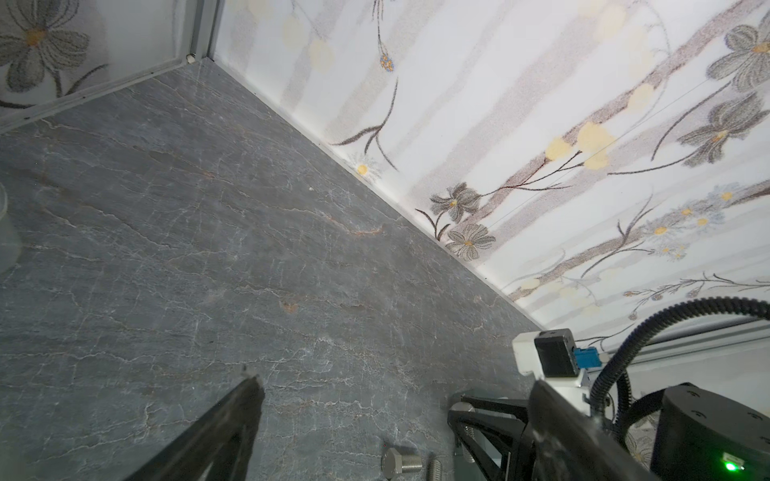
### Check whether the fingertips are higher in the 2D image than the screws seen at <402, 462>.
yes

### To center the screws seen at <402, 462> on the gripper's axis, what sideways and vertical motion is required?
1.2 cm right, 26.5 cm down

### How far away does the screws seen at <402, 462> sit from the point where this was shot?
30.7 cm

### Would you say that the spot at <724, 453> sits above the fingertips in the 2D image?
no

